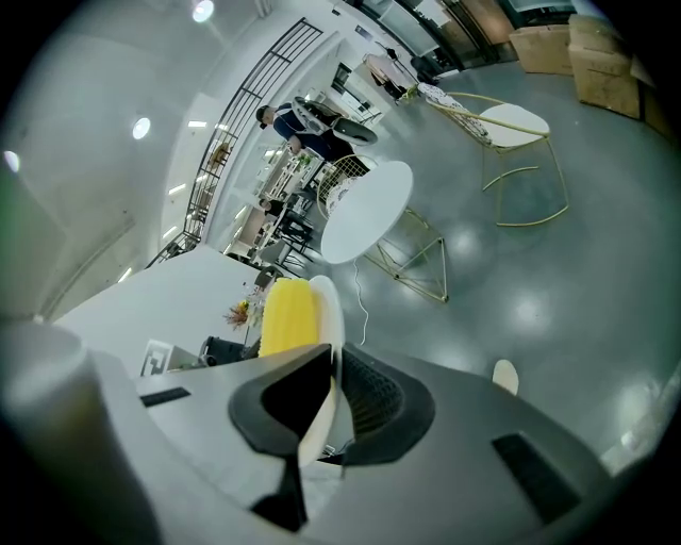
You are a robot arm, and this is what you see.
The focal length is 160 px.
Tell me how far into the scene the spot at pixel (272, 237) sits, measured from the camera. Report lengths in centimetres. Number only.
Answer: 304.8
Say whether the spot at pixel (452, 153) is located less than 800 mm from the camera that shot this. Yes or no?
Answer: no
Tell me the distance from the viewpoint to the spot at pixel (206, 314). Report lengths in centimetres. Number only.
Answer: 226.3
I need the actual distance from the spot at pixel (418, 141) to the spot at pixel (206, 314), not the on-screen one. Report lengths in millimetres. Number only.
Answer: 4240
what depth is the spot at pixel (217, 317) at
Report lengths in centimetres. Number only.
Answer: 235.2
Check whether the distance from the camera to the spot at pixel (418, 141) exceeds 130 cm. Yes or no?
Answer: yes
